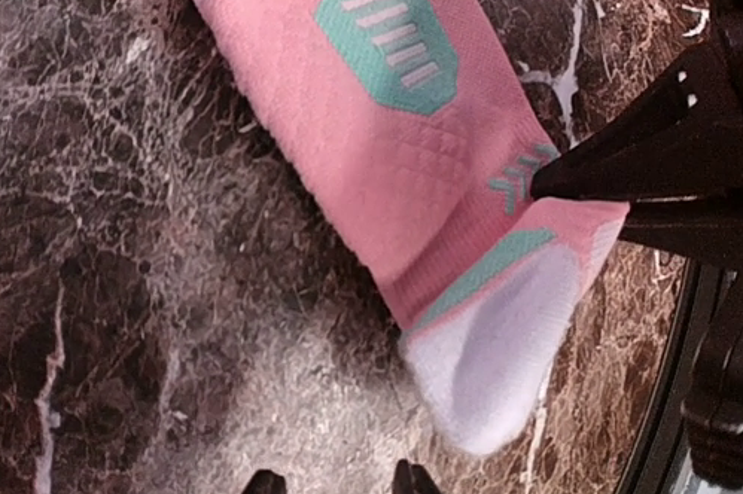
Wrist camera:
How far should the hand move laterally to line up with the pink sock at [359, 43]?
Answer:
Right 6 millimetres.
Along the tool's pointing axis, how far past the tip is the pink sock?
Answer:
84 millimetres.
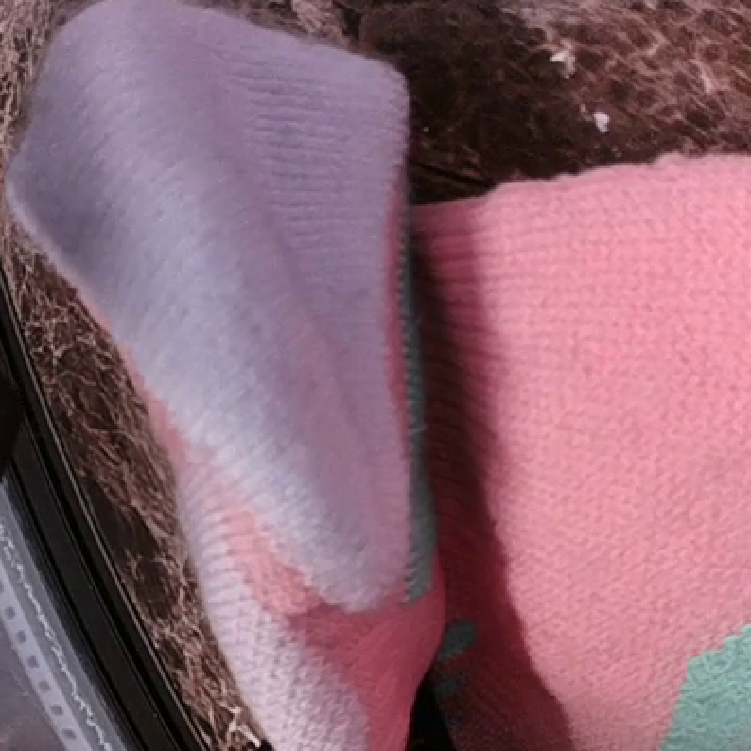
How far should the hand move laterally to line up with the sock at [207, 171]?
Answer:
Left 12 millimetres.
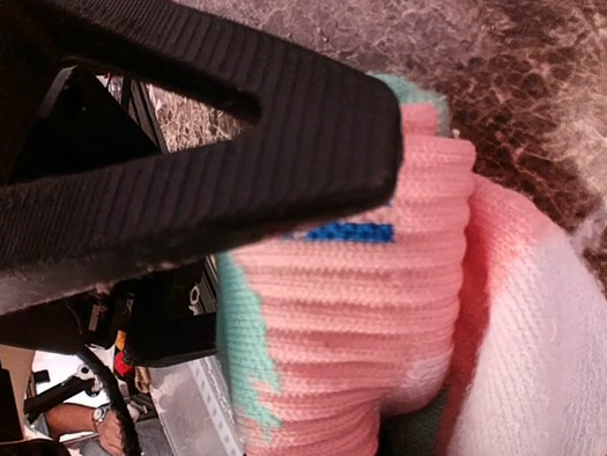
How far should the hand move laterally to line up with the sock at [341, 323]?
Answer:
Right 3 millimetres.
